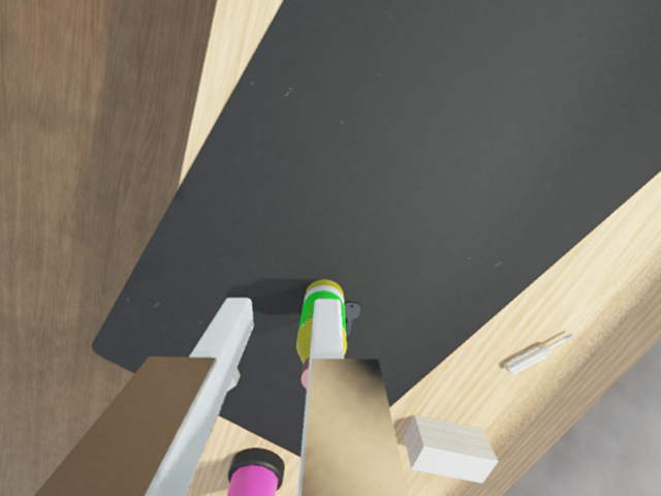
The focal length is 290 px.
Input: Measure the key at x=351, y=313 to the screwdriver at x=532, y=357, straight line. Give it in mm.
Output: 246 mm
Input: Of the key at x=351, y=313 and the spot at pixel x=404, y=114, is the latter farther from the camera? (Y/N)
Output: N
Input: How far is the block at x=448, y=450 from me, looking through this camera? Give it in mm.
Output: 394 mm
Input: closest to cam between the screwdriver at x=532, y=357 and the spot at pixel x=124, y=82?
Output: the screwdriver at x=532, y=357
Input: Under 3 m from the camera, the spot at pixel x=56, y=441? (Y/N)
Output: Y
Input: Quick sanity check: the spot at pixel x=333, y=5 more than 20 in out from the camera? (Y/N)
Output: N
